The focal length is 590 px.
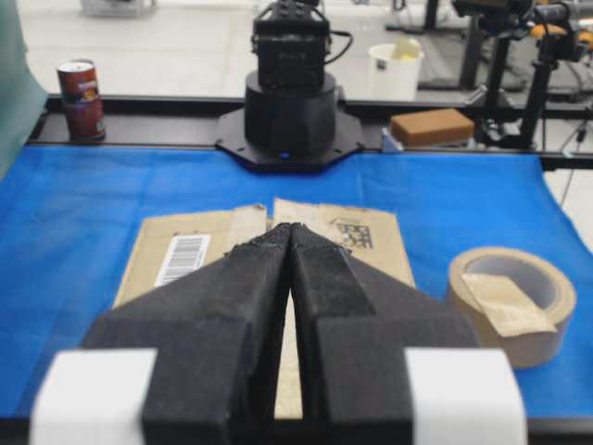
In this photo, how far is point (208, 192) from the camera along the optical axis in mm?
723

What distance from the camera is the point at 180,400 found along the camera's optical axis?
0.203 ft

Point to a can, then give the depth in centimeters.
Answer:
[81, 98], 83.1 centimeters

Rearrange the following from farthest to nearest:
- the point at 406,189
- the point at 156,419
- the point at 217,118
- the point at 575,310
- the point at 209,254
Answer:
the point at 217,118
the point at 406,189
the point at 575,310
the point at 209,254
the point at 156,419

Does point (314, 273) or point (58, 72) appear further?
point (58, 72)

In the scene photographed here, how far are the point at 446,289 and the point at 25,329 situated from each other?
14.90 inches

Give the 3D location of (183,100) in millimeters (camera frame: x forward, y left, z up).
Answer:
(935, 164, 173)

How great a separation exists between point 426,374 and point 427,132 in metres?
0.803

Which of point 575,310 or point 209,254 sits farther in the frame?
point 575,310

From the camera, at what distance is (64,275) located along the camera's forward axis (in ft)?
1.939

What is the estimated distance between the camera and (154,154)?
2.611 ft

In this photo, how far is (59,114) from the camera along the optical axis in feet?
3.076

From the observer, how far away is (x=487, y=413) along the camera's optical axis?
61mm

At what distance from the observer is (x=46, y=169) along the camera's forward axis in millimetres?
770

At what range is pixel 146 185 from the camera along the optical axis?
742 mm

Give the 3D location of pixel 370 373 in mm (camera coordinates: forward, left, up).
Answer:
(66, -9, -18)

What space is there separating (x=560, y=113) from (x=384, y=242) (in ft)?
1.906

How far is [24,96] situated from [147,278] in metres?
0.552
